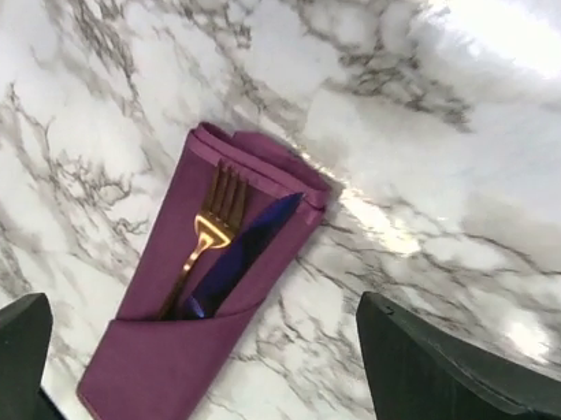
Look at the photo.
the spot at (381, 409) distance to camera	132mm
the slim copper-coloured fork at (208, 231) z-depth	312mm
camera-to-dark blue knife at (245, 256) distance	301mm
